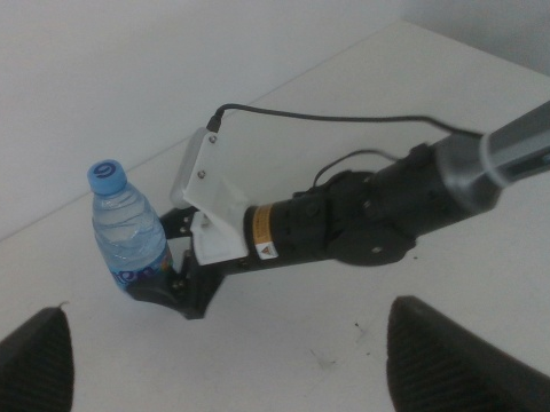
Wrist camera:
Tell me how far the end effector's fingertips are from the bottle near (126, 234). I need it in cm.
~36.8 cm
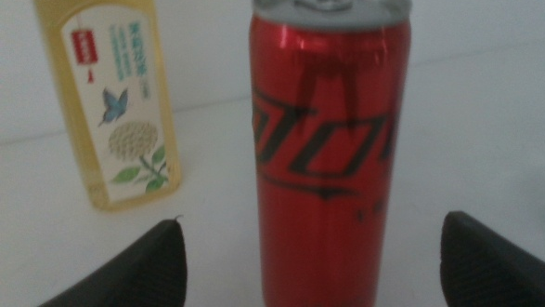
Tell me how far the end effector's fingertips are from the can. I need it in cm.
~4.3 cm
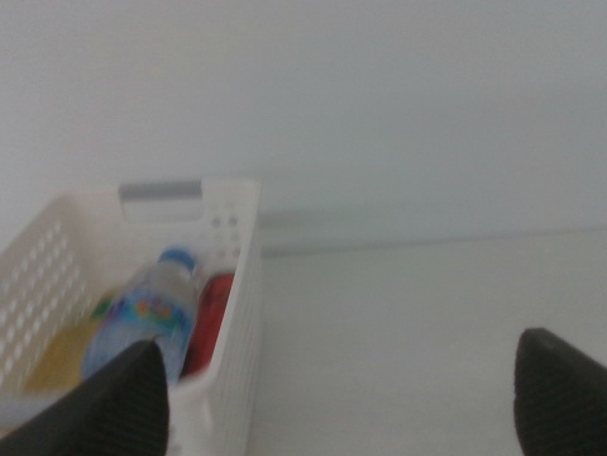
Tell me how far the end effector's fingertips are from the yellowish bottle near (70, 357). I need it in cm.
~39.7 cm
